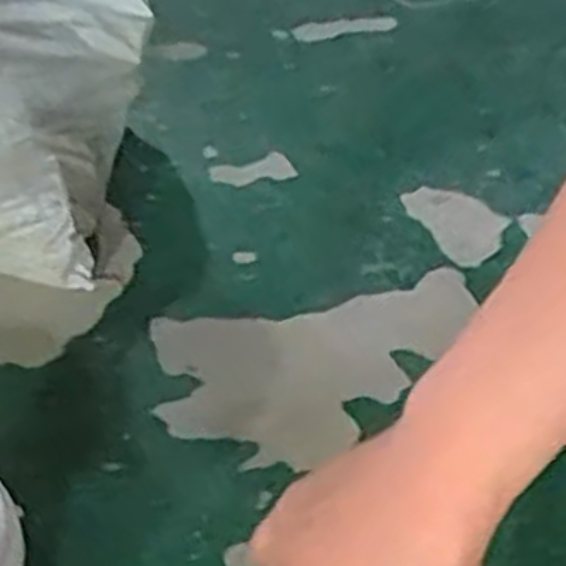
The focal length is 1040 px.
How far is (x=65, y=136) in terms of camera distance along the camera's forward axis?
1.227 meters

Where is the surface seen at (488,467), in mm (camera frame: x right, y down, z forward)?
(68, 61, 342)

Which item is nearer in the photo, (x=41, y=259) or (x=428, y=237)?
(x=41, y=259)

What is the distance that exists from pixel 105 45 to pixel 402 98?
49.1cm

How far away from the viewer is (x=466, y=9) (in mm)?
1789

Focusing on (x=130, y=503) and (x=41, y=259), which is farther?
(x=41, y=259)

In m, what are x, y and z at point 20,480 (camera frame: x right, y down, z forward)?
(-0.253, 0.190, 0.990)

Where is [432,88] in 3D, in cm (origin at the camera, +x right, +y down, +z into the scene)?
(22.8, -29.7, 160.6)

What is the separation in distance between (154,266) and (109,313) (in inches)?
3.71

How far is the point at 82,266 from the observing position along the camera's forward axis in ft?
3.931

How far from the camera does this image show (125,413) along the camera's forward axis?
3.497 ft

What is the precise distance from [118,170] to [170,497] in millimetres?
493

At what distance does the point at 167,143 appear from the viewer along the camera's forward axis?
55.42 inches

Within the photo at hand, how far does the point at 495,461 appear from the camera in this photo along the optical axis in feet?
1.122

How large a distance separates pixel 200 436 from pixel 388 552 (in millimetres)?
711

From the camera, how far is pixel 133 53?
134.0 cm

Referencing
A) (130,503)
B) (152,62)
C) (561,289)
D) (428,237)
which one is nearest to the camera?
(561,289)

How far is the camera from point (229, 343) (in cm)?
114.8

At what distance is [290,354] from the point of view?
114.1cm

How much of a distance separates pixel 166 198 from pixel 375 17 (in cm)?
60.3

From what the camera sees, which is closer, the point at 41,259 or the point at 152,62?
the point at 41,259

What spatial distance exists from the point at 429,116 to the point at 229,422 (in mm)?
667

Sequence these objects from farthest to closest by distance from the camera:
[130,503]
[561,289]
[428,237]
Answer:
[428,237], [130,503], [561,289]
